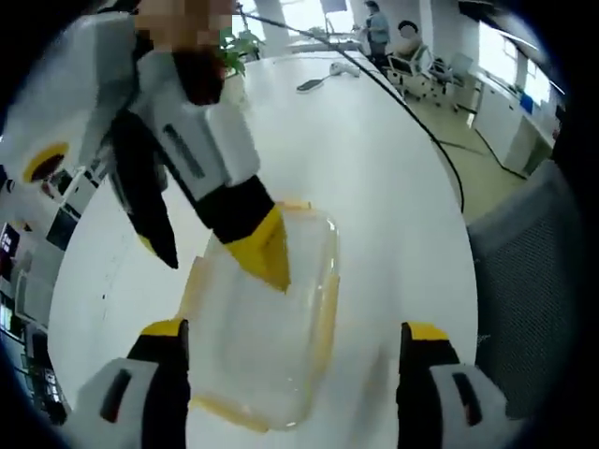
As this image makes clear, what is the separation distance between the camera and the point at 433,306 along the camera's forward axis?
16.2 centimetres

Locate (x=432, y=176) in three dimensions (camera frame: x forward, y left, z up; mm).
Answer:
(249, -212, 86)

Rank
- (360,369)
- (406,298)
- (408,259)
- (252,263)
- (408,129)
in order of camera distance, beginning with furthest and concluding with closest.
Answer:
(408,129) > (408,259) > (406,298) > (360,369) > (252,263)

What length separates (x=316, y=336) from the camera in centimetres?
17.2

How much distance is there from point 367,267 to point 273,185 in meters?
0.177

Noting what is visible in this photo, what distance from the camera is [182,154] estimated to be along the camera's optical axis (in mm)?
59

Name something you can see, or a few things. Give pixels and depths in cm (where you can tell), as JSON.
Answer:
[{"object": "container", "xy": [267, 327], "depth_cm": 18.4}, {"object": "white worktop", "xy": [374, 159], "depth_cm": 28.5}, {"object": "plant", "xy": [241, 45]}]

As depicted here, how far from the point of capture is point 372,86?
47.5cm

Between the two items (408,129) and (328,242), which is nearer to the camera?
(328,242)

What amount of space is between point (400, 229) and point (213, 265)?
0.235m

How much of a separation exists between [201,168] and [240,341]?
0.604 feet

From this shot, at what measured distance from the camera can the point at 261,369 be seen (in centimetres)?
16.1

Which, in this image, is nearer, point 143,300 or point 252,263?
point 252,263

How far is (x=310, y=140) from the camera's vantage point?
1.104ft

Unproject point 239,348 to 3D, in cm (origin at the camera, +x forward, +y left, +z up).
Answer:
(17.5, 6.2, -12.4)

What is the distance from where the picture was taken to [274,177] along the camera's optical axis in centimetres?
29.8

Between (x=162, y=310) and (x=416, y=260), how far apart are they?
32.9 centimetres

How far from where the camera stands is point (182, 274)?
23.4cm
